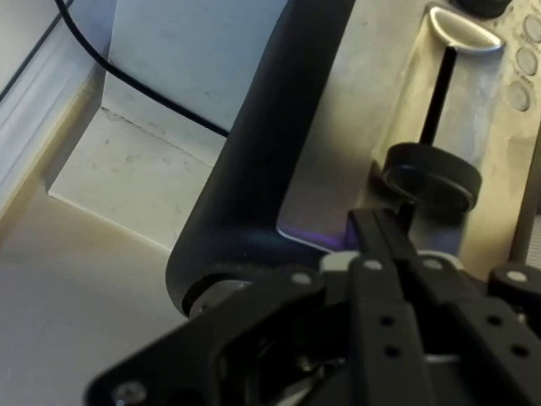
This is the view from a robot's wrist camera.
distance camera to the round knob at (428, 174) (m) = 0.169
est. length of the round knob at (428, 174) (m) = 0.033
